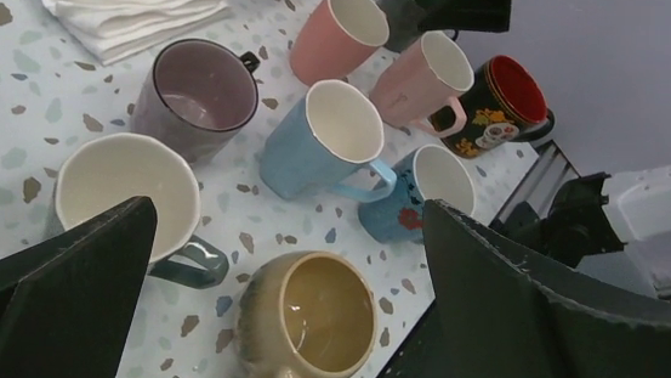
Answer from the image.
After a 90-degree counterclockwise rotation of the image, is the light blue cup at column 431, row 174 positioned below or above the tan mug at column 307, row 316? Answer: above
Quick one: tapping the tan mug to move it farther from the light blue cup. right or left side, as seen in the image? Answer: right
